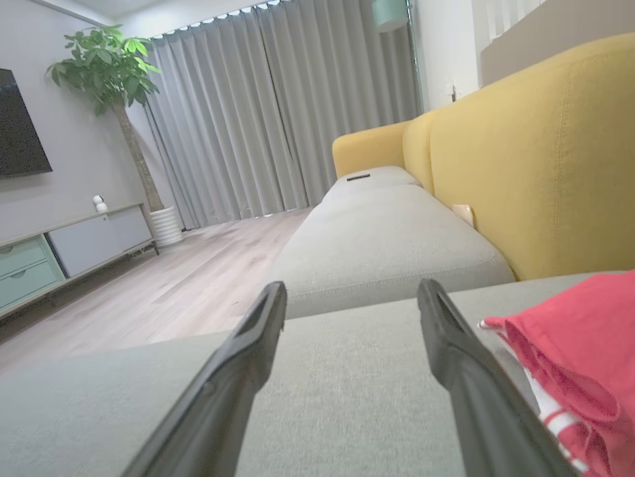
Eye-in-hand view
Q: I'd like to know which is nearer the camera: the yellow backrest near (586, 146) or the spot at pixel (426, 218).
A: the yellow backrest near (586, 146)
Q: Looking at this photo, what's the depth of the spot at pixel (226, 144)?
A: 13 feet
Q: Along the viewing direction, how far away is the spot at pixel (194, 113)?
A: 13 feet
